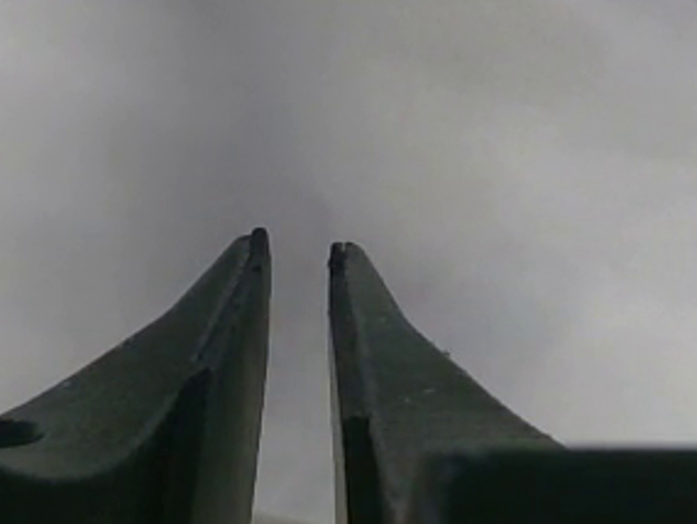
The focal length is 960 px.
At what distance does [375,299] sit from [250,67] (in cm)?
5.5

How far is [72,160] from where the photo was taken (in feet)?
0.501

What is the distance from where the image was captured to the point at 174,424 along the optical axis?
0.081 meters

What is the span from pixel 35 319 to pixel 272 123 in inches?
2.06

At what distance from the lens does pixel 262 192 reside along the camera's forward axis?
16.7 cm

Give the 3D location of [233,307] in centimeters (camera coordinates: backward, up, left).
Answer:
(-11.3, -0.5, 1.3)

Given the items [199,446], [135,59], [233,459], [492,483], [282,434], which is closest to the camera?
[492,483]

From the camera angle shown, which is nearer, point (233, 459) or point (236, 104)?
point (233, 459)

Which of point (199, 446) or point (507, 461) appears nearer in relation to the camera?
point (507, 461)

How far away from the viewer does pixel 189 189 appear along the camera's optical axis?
162 millimetres

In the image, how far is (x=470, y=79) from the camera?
166 millimetres

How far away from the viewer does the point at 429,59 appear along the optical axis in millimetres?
162

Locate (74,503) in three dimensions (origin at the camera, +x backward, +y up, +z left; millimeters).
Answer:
(-47, -11, 13)

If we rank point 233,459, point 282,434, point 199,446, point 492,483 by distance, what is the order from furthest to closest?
point 282,434 → point 233,459 → point 199,446 → point 492,483

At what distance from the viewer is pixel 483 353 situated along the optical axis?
198 millimetres

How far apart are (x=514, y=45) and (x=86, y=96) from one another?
7.3 centimetres

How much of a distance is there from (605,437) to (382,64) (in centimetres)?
10.6

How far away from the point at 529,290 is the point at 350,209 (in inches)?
1.73

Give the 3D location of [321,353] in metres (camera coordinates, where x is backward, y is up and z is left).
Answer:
(-0.188, -0.017, 0.005)

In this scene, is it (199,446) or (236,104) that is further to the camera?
(236,104)

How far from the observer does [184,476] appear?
0.254ft

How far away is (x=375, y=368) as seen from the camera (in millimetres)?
95
